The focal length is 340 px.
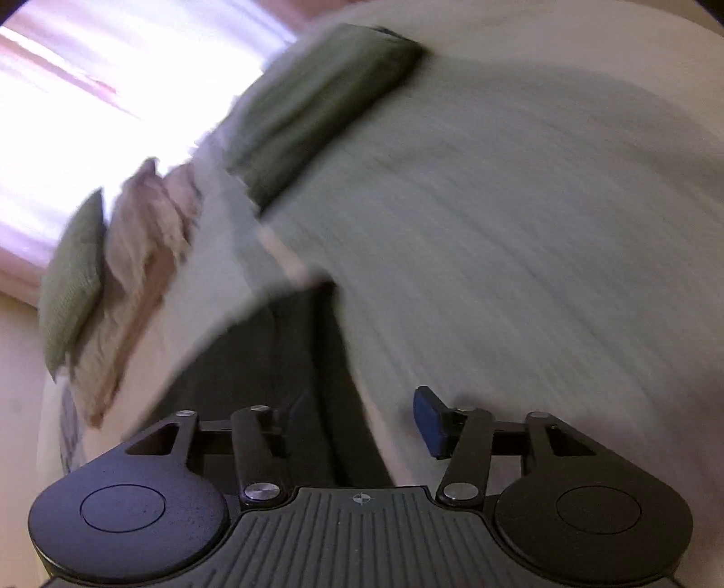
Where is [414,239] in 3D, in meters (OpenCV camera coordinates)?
(0.040, -0.058, 0.249)

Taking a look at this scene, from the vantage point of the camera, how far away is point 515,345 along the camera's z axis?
6.90 inches

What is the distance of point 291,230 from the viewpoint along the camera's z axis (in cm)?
37.4

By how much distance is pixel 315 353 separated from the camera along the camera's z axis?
27.6cm

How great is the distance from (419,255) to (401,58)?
281 millimetres

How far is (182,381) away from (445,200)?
38.1 cm

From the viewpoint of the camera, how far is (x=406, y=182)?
275mm

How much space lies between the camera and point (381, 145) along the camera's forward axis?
0.318 meters

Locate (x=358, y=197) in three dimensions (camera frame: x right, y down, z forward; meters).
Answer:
(-0.002, -0.115, 0.314)

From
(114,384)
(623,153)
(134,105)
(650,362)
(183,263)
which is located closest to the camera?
(650,362)

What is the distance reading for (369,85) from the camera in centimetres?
34.1

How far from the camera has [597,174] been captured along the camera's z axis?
15.8 cm

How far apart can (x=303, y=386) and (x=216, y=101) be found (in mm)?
1701

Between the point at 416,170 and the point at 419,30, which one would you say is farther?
the point at 419,30

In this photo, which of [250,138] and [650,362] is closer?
[650,362]

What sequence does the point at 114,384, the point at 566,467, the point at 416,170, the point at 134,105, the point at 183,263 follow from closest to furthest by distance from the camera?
the point at 566,467 → the point at 416,170 → the point at 183,263 → the point at 114,384 → the point at 134,105

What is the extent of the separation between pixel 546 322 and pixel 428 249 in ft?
0.338

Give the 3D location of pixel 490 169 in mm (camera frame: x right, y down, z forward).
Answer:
(94, -107, 218)

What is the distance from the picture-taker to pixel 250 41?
1205mm

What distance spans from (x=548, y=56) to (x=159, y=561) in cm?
37.3

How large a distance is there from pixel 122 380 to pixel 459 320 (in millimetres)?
864

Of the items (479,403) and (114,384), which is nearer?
(479,403)

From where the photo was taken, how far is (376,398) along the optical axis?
9.04 inches
